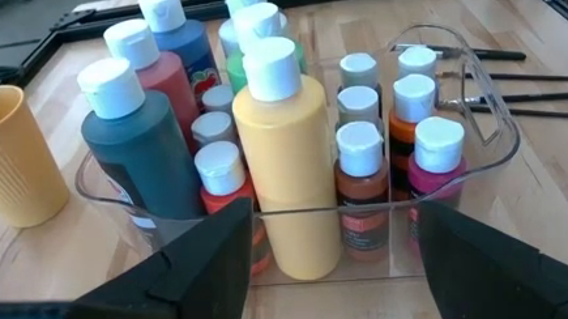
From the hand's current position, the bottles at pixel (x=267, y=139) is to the left.
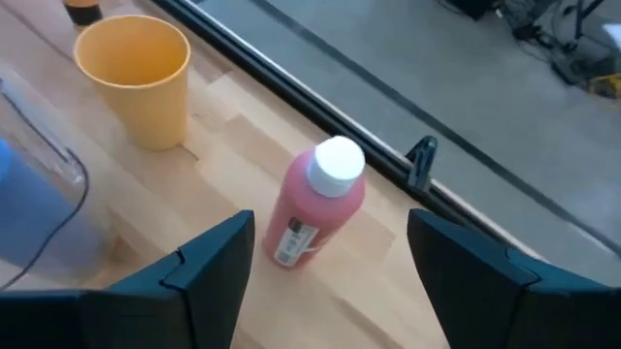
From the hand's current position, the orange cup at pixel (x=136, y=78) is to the left.
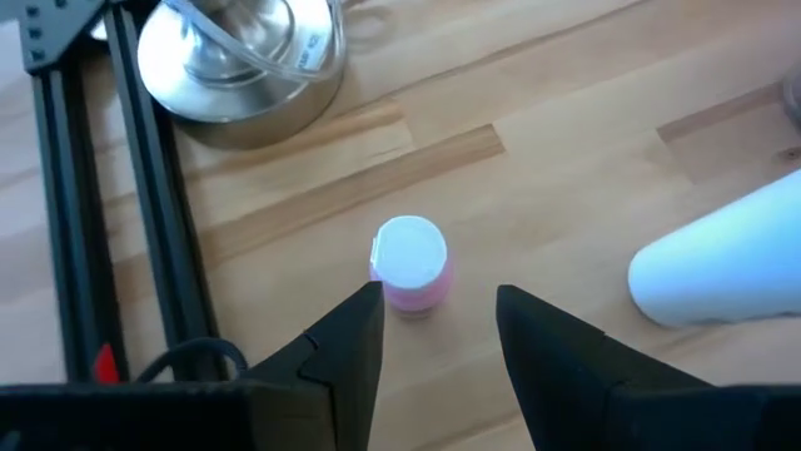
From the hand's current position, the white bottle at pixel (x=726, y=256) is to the right.
